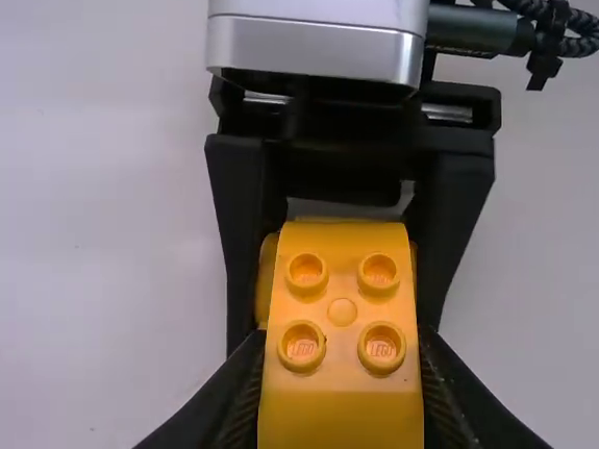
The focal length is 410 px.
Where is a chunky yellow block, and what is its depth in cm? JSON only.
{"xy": [341, 387], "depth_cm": 8.2}
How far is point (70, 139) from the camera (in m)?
0.233
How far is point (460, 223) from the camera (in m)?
0.128
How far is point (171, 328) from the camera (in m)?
0.162
